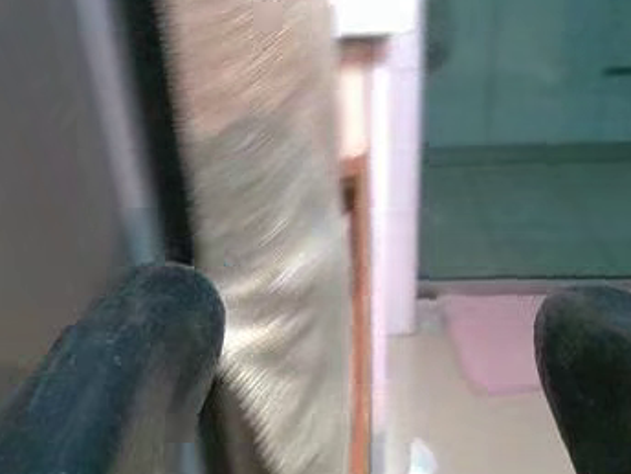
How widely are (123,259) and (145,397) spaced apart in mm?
132

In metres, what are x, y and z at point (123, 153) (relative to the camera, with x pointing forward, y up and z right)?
(0.184, 0.020, -0.047)

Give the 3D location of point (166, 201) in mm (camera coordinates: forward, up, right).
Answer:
(191, 9, -38)

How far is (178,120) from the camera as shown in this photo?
0.178 meters

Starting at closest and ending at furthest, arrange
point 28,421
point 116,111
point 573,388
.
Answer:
point 28,421 < point 573,388 < point 116,111

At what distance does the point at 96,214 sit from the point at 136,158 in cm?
2.0

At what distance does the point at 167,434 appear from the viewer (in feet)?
0.263

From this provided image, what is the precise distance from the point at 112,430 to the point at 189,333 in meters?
0.031

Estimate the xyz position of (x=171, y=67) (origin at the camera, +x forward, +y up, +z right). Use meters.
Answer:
(0.170, 0.038, -0.033)

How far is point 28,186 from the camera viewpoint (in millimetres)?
191

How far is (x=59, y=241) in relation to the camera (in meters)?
0.199

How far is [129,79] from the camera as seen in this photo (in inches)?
6.81

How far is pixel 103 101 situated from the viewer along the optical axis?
177 mm

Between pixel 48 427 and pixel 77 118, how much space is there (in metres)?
0.131

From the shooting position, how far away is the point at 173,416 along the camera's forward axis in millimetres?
86

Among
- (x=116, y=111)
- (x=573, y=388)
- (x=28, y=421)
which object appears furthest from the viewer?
(x=116, y=111)

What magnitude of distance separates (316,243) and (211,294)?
7.4cm

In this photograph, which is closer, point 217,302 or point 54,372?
point 54,372

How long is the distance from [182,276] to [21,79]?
3.58 inches

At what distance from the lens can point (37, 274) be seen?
206 millimetres

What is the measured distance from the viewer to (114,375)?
69mm
